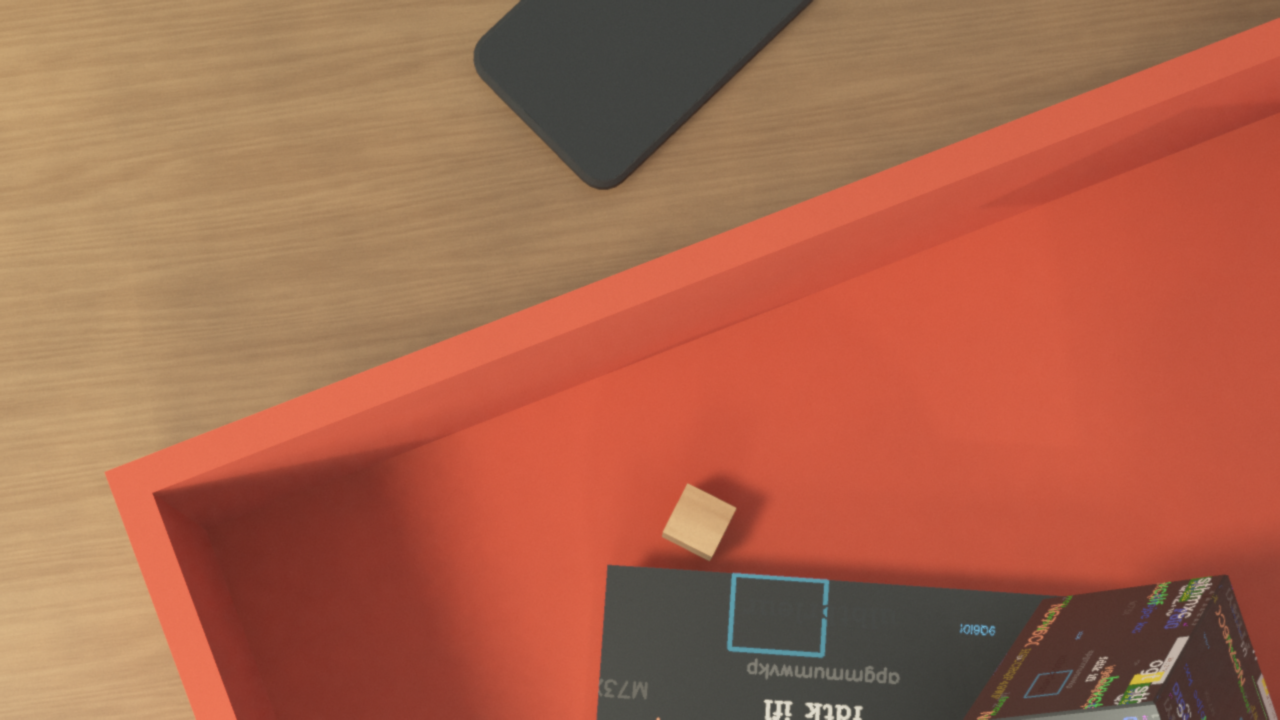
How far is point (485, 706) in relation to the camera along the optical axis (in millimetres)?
962

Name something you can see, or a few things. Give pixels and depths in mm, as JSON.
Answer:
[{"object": "cube", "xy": [698, 522], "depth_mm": 954}]

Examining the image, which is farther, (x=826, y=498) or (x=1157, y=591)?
(x=826, y=498)

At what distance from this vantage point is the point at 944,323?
983 mm

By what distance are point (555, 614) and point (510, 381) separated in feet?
0.312

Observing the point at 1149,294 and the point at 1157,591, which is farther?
the point at 1149,294

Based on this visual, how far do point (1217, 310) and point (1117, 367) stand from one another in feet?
0.129

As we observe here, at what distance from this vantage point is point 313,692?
0.962 meters

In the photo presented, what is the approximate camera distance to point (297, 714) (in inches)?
37.84

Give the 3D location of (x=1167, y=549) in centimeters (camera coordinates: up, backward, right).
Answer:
(-6.3, -97.3, 17.5)

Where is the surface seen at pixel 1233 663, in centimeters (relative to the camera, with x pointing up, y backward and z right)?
(-9.1, -87.8, 17.8)

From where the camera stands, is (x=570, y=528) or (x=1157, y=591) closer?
(x=1157, y=591)

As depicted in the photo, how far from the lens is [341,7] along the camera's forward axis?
100.0 cm

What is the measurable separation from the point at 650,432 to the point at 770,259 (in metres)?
0.118

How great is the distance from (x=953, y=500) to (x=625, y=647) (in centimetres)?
12.2

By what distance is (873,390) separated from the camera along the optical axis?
97.9cm

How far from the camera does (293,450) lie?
88.0cm

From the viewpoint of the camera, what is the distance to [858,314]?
983 mm
